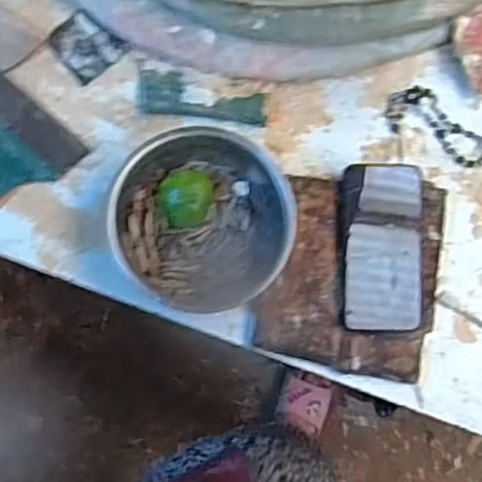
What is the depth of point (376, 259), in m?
0.649
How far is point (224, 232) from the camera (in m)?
0.612
